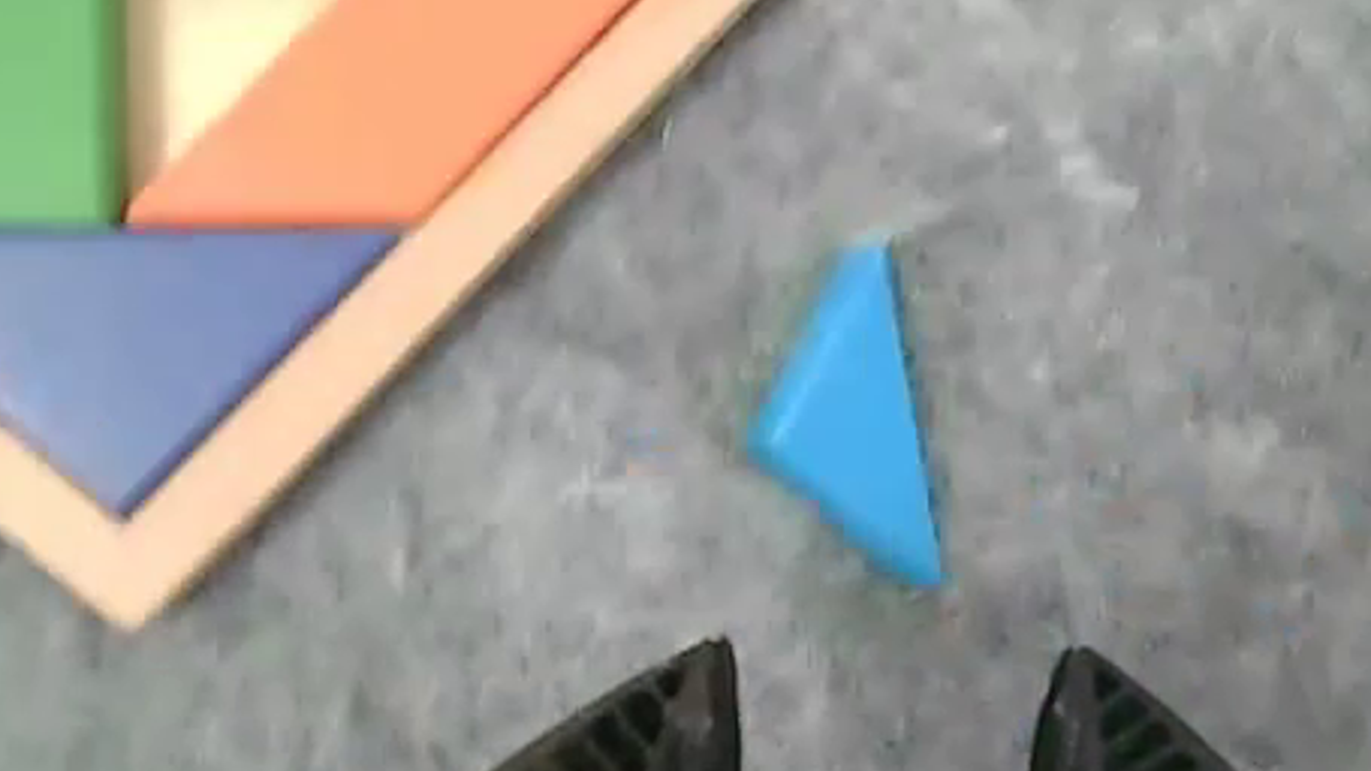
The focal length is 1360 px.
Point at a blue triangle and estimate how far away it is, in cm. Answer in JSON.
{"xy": [857, 420], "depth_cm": 18.3}
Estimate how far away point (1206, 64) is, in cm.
20.1
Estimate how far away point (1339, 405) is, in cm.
20.8
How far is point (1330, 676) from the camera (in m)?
0.21
